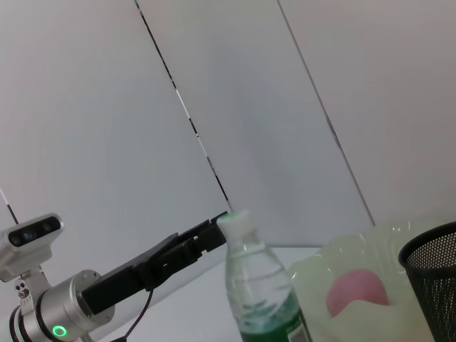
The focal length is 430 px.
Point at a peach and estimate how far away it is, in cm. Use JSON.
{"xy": [356, 293], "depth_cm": 47.8}
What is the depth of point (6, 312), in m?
0.774
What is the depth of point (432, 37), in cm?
47.1
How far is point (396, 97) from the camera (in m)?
0.535
